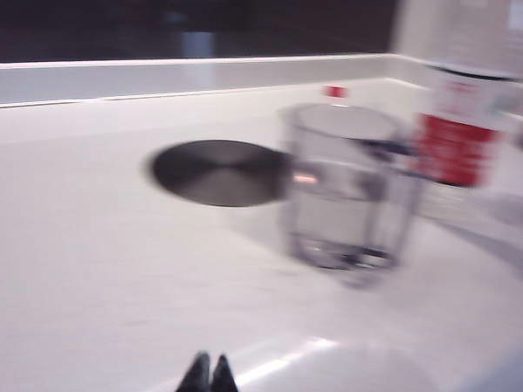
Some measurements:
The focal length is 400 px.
The dark round disc lies ahead of the gripper tips, along the gripper axis, by 31.5 cm.
